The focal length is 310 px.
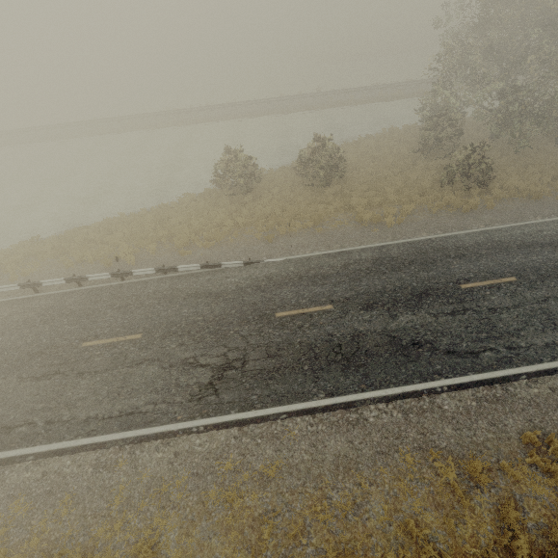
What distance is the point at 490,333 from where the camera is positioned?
10.4 meters

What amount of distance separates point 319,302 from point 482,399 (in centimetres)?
604

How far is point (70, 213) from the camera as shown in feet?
73.1

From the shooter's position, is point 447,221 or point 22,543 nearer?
point 22,543

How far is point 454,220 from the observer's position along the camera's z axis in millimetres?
15935

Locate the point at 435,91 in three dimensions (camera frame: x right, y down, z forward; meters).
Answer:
(10.66, -12.83, 20.51)

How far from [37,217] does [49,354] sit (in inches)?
615

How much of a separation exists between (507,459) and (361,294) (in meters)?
6.49

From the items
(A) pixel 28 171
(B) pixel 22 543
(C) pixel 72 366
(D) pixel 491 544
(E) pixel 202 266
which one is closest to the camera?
(D) pixel 491 544

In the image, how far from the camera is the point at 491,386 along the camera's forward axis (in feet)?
30.3

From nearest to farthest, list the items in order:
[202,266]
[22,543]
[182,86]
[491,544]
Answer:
[491,544] < [22,543] < [202,266] < [182,86]

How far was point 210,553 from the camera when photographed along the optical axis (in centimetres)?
722

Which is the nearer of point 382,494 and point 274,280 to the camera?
point 382,494

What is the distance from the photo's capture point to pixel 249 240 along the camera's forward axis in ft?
54.2

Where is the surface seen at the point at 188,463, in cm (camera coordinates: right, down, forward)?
(-249, 507, 869)

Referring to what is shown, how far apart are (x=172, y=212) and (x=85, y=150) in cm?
2328

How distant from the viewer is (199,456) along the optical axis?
28.8ft

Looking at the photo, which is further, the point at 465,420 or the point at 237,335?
the point at 237,335

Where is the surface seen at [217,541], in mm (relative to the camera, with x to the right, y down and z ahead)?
(-1431, 6113, 7373)

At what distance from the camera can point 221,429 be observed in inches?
363
